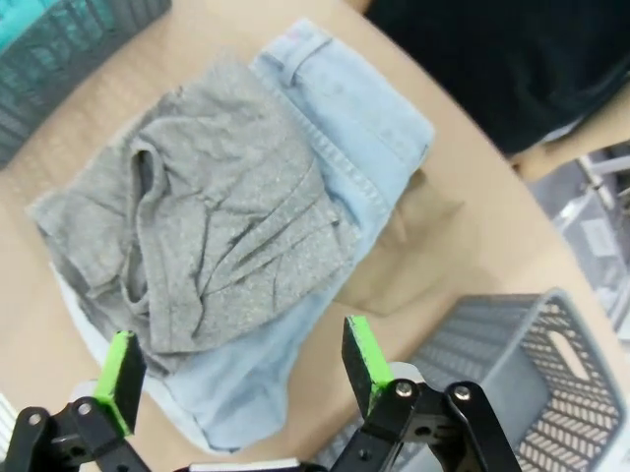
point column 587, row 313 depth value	30 cm.
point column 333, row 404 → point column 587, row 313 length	29 cm.
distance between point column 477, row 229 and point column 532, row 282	8 cm.
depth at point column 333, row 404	29 cm.
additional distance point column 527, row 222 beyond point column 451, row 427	23 cm.
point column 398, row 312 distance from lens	30 cm.
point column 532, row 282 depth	31 cm.
